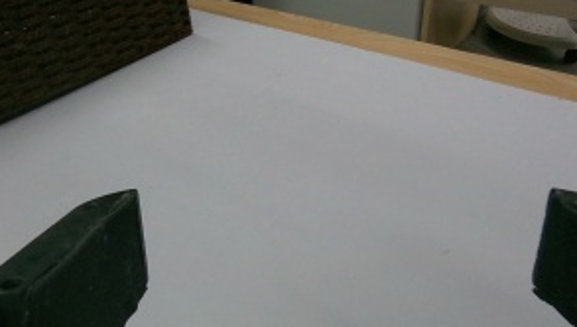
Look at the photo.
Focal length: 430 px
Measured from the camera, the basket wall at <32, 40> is 40.6 cm away.
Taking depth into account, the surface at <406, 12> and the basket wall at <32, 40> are 132.8 cm apart.
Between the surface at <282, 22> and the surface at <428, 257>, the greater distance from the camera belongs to the surface at <282, 22>.
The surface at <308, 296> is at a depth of 23.6 cm.
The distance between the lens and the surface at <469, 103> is 37.8 cm.
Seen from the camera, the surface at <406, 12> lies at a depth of 149.0 cm.
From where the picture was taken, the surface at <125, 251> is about 8.4 cm away.
